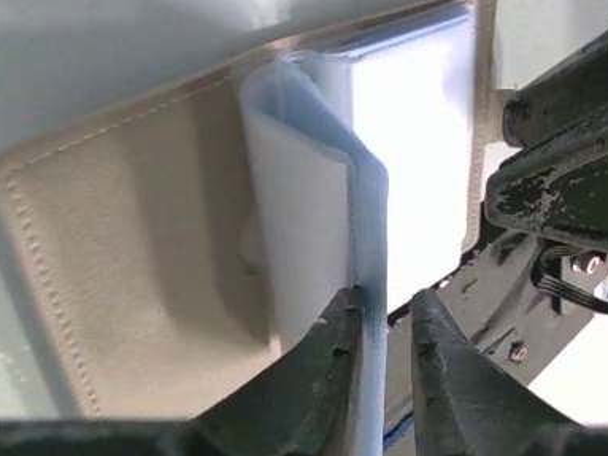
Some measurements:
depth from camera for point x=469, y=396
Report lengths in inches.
I'd say 3.4 inches.
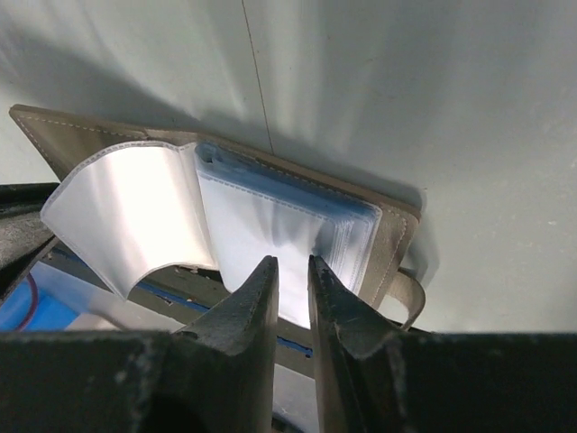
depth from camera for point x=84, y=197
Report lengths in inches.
I'd say 6.0 inches.
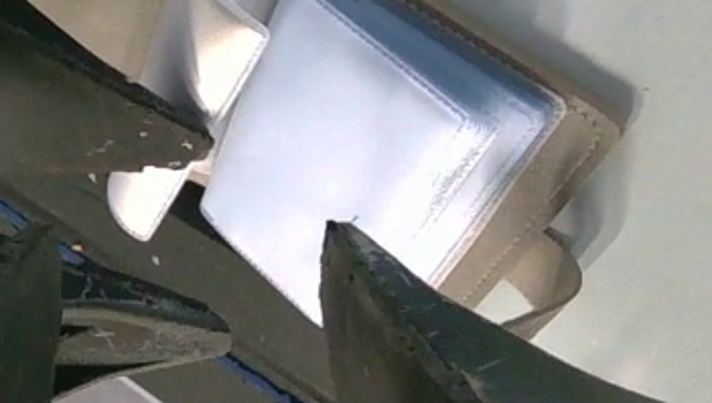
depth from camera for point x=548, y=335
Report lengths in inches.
I'd say 9.5 inches.
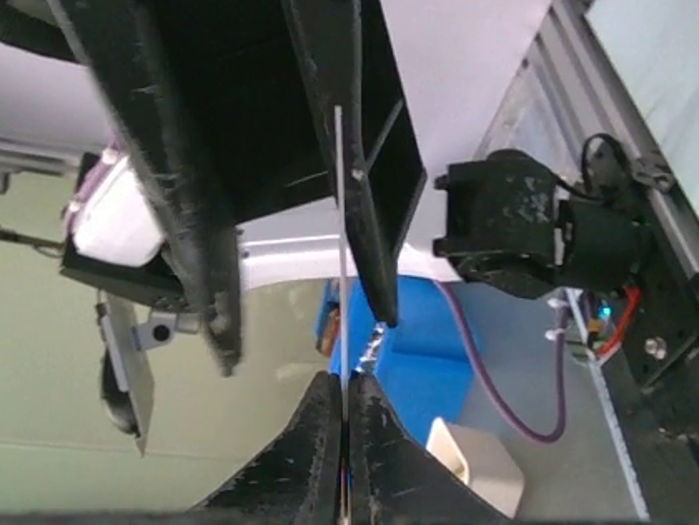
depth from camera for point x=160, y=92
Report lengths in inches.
I'd say 6.7 inches.
